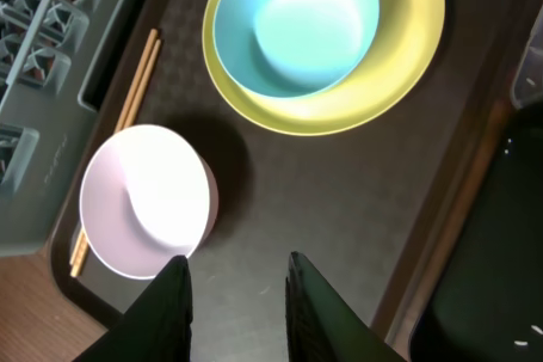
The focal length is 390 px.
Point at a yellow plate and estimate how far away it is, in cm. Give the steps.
Location: (325, 112)
Opposite edges: (203, 34), (440, 34)
Apparent size = 440 - 203 = 237 px
Actual size ≈ 18.1 cm
Distance from the camera = focal length × actual size / apparent size = 390 × 18.1 / 237 = 29.8 cm
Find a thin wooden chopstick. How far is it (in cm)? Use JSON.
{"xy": [131, 105], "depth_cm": 36.7}
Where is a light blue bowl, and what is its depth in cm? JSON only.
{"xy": [298, 7], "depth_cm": 31.9}
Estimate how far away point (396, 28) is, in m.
0.284
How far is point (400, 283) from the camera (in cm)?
27.0
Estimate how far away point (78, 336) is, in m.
0.363
